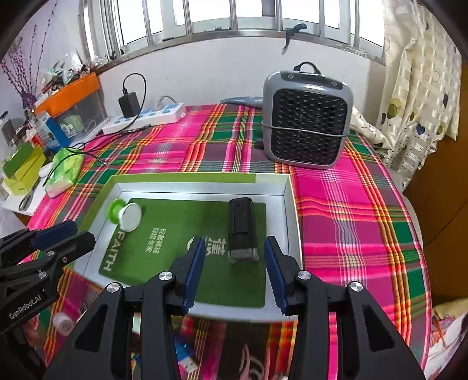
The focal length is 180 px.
I want to know how far the green mat at pixel x=175, y=243 is from the camera. Answer: 0.179 m
Which sits further from the lens, the grey fan heater at pixel x=306, y=120 or the black block at pixel x=241, y=228? Answer: The grey fan heater
In the real world, how wide is the black block at pixel x=241, y=228? Answer: 0.026 m
How far do you reckon the grey fan heater at pixel x=306, y=120 is from the black block at pixel x=241, y=228? Answer: 0.146 m
